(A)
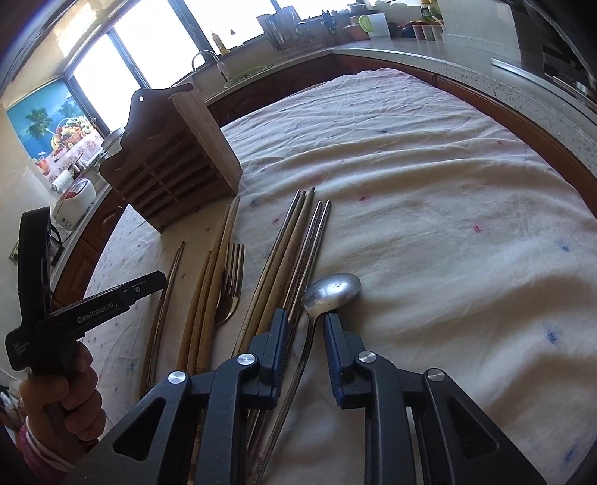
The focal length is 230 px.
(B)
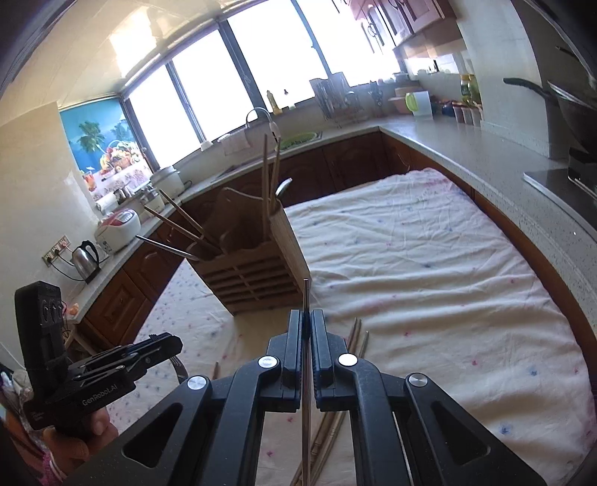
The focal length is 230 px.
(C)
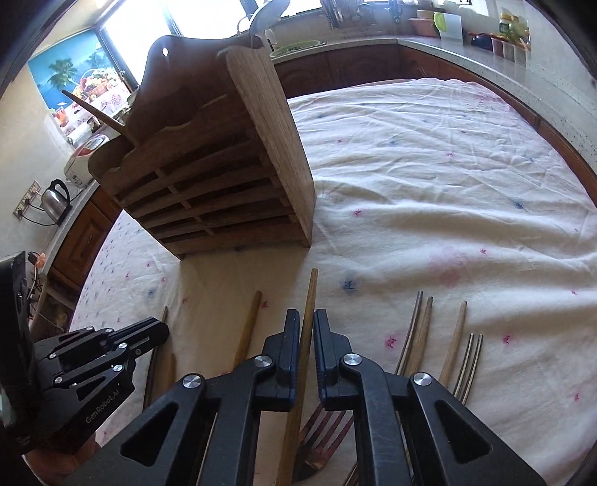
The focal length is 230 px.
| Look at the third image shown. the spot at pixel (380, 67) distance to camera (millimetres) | 785 |
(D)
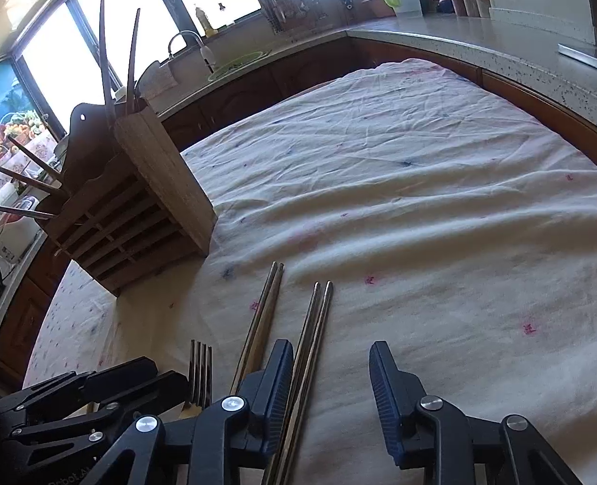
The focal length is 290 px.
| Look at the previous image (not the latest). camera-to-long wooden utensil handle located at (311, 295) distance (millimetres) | 140 |
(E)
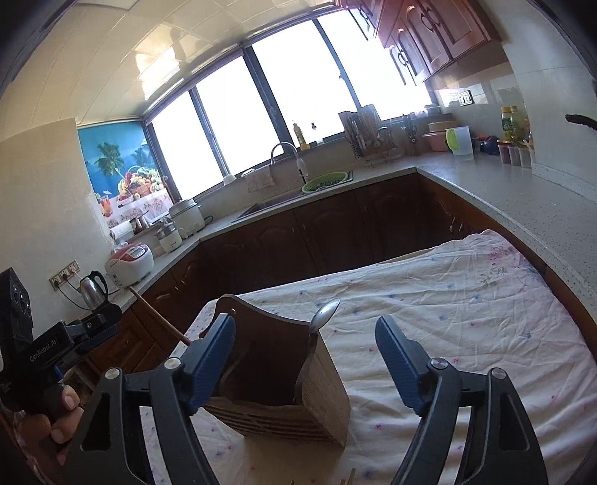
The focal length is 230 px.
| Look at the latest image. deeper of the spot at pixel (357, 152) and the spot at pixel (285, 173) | spot at pixel (285, 173) |
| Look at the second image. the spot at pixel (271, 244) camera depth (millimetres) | 278 |
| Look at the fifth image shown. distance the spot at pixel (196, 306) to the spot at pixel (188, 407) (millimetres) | 1449 |
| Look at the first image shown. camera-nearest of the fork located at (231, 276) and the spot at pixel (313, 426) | spot at pixel (313, 426) |
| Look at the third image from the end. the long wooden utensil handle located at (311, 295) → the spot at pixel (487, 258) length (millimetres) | 122 |
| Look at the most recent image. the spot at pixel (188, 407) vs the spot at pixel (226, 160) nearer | spot at pixel (188, 407) |
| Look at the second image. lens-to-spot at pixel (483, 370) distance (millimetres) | 158 |
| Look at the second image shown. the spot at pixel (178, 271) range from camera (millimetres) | 615 |
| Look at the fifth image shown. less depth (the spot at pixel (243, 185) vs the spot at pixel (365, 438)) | spot at pixel (365, 438) |
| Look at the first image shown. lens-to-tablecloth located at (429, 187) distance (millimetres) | 154 |
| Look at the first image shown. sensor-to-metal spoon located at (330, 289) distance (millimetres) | 127 |
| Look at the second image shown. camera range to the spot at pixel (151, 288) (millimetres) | 1115 |
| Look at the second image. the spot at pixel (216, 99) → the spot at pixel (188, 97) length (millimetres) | 325 |
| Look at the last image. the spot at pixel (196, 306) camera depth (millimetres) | 1329 |
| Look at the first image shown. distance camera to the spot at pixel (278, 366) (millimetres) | 80 |
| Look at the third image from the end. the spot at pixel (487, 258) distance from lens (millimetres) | 117 |
